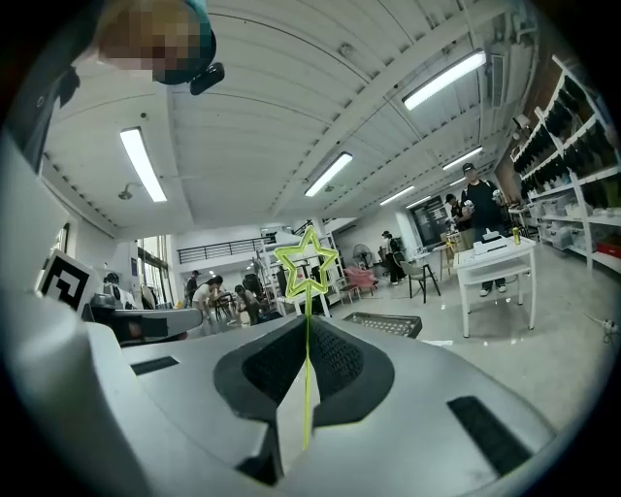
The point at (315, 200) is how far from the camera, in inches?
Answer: The point at (315, 200) appears at a camera distance of 152.4 in.
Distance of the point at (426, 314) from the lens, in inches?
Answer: The camera sees the point at (426, 314) at a depth of 65.5 in.
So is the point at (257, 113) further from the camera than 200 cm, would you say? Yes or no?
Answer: No
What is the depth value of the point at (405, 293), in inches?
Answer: The z-distance from the camera to the point at (405, 293) is 106.7 in.
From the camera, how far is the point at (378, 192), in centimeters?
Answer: The point at (378, 192) lies at roughly 441.1 cm from the camera.
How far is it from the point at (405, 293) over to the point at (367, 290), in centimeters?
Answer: A string stretched from the point at (405, 293) to the point at (367, 290) would measure 127.6 cm.
